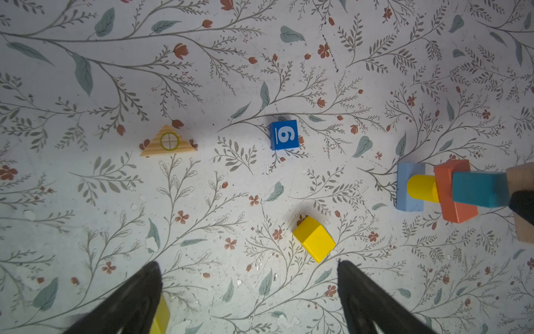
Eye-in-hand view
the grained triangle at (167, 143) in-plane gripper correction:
0.084 meters left / 0.020 meters up.
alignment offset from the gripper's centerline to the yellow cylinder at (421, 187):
0.210 meters right / 0.037 meters down.
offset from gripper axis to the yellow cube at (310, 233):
0.067 meters right / 0.068 meters down.
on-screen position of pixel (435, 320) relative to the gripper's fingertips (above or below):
Below.
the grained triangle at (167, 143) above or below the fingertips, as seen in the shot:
Above.
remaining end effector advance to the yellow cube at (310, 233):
0.092 meters.
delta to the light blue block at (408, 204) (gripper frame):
0.210 meters right / 0.066 meters down / 0.135 meters forward.
